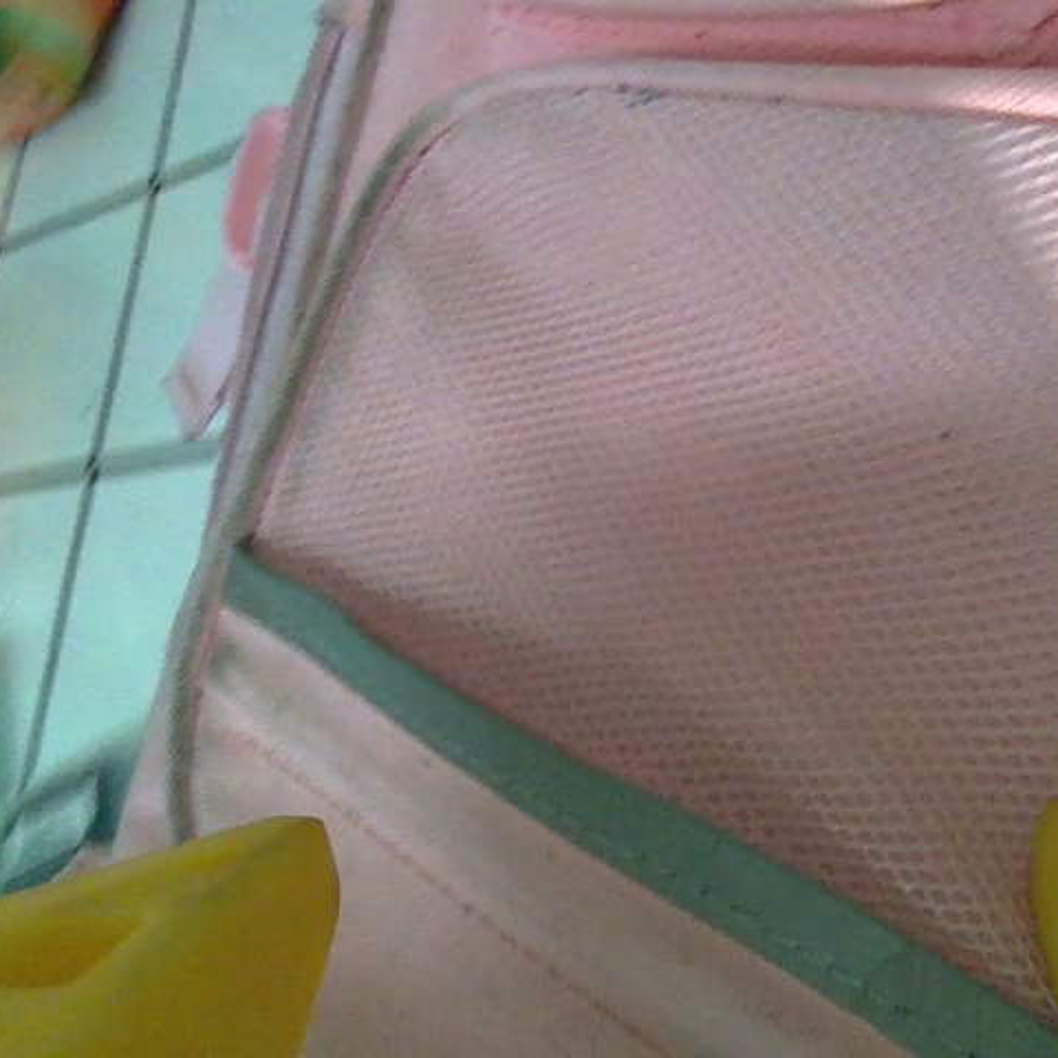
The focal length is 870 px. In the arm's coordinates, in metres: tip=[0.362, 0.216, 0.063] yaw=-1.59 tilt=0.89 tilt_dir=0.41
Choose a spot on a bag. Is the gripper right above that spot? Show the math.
Bag: pixel (770, 474)
Where the gripper would land: (734, 855)
Error right in the picture: about 0.009 m
Error up in the picture: about 0.047 m
Picture right, in the arm's axes = (cos(yaw), sin(yaw)) = (cos(-1.59), sin(-1.59)) = (-0.019, -1.000)
Picture up, in the arm's axes = (-sin(yaw), cos(yaw)) = (1.000, -0.019)
Move = error right * picture right + error up * picture up = 0.009 * (-0.019, -1.000) + 0.047 * (1.000, -0.019) = (0.047, -0.010) m
Target = tip + move = (0.362, 0.216) + (0.047, -0.010) = (0.409, 0.206) m
Length of the move = sqrt(0.047^2 + (-0.010)^2) = 0.048 m
Lined up (within 0.02 m)? 0.048 >= 0.02, so no
